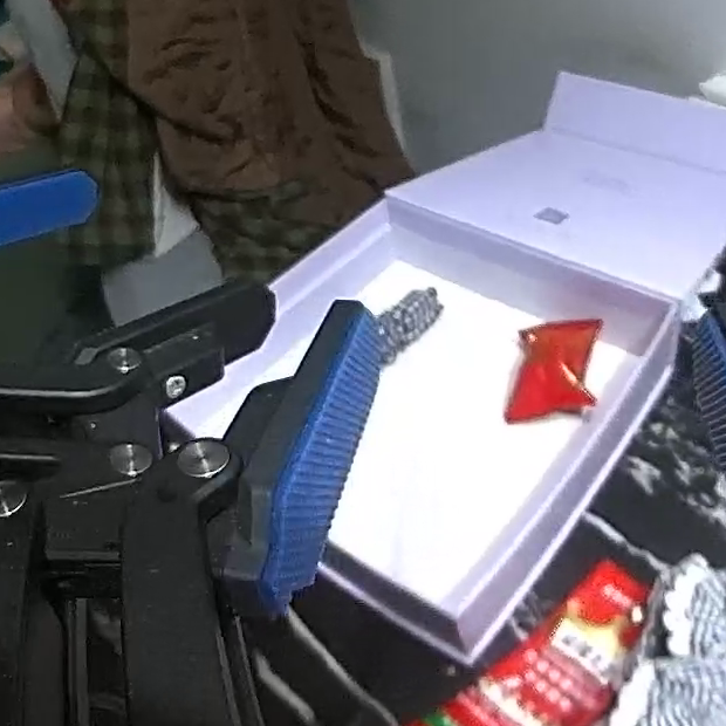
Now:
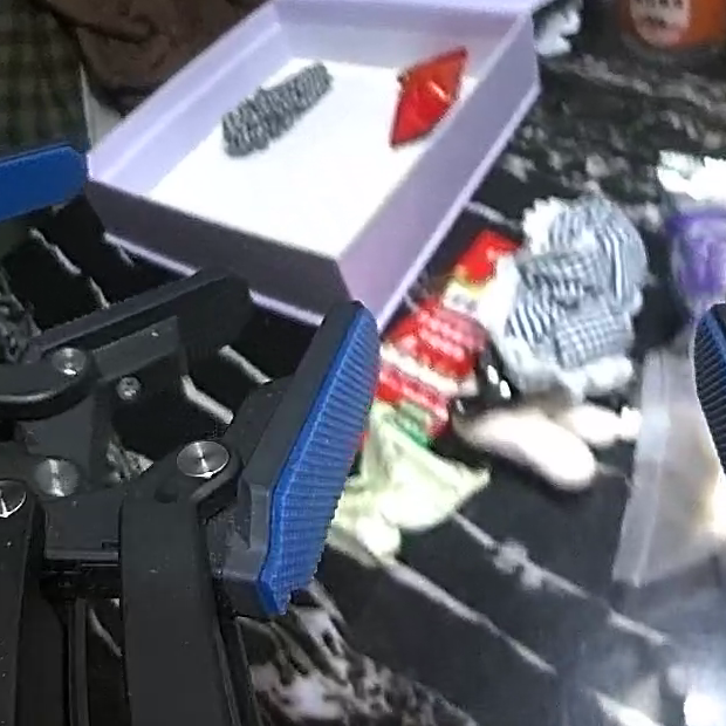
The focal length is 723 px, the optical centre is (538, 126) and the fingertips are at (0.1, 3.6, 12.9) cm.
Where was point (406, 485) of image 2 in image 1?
out of view
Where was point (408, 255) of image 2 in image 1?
[518, 576]
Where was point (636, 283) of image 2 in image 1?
out of view
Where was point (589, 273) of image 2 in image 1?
out of view
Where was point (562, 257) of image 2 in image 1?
[703, 667]
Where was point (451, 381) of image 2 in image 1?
out of view
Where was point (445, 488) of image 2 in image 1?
out of view
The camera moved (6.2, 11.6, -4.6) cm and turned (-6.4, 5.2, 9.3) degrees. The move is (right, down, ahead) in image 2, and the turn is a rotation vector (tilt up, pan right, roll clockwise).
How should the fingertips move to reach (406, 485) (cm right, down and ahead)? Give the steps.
Match in image 1: out of view, so can't triangulate
Depth by eye ≈ 25.9 cm
Right of the camera ≈ -5.2 cm
Down from the camera ≈ 14.3 cm
From the fingertips = (right, down, depth) − fingertips = (-5.2, 14.3, 25.9) − (0.1, 3.6, 12.9) = (-5.3, 10.7, 13.0) cm
Between the fingers? no
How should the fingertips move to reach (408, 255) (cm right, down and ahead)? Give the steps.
Match in image 1: (518, 576)
Lens distortion: too large to triangulate
Depth by eye ≈ 36.1 cm
Right of the camera ≈ -6.7 cm
Down from the camera ≈ 6.6 cm
From the fingertips = (right, down, depth) − fingertips = (-6.7, 6.6, 36.1) − (0.1, 3.6, 12.9) = (-6.8, 3.0, 23.2) cm
Between the fingers? no
